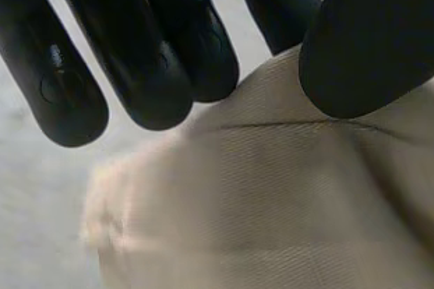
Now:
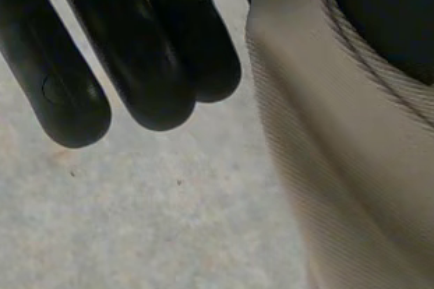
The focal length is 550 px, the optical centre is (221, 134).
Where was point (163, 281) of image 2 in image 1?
out of view
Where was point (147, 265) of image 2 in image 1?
out of view
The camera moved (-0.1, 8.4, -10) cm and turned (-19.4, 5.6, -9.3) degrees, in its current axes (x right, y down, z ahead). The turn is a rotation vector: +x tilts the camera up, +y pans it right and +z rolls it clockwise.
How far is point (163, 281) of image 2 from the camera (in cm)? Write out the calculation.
In image 1: out of view, so can't triangulate
Depth ≈ 63.0 cm
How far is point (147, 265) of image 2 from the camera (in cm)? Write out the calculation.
In image 1: out of view, so can't triangulate
Depth ≈ 62.9 cm
